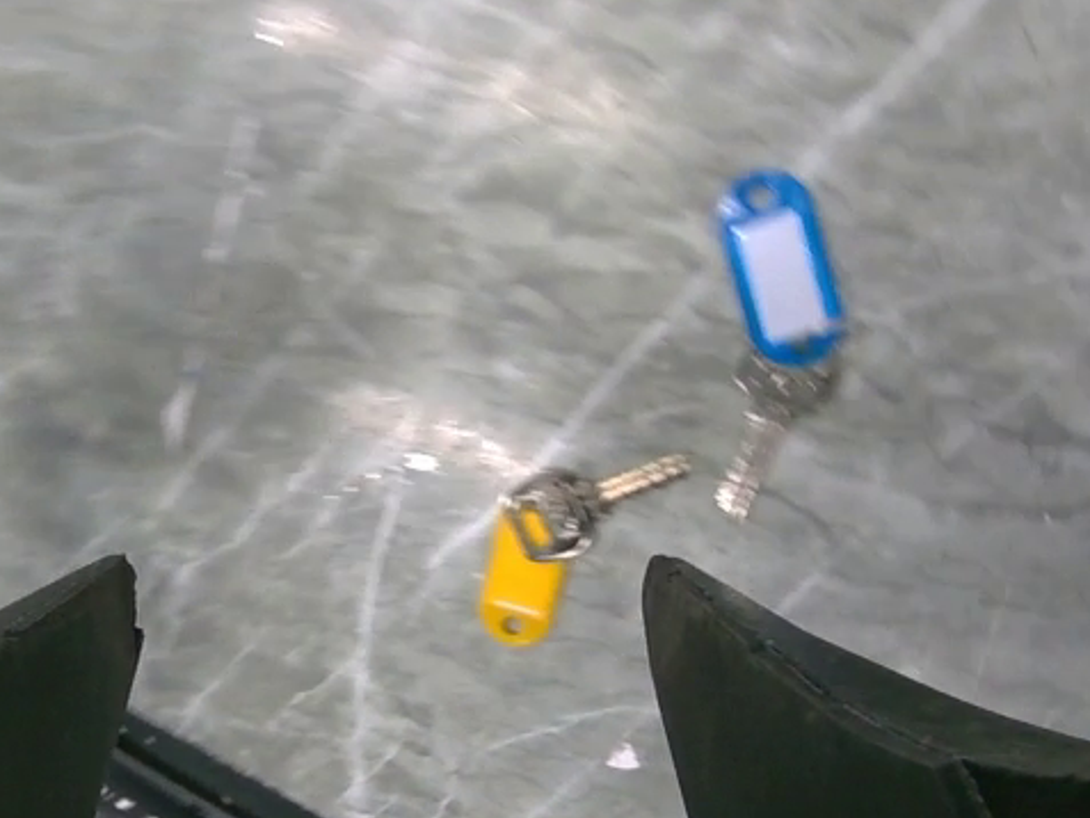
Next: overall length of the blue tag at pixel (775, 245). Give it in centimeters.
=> approximately 5.0 centimetres
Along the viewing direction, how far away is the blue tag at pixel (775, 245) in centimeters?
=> approximately 22.2 centimetres
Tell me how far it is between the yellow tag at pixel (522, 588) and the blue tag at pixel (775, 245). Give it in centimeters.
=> approximately 11.6 centimetres
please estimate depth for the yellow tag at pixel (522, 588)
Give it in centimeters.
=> approximately 26.5 centimetres
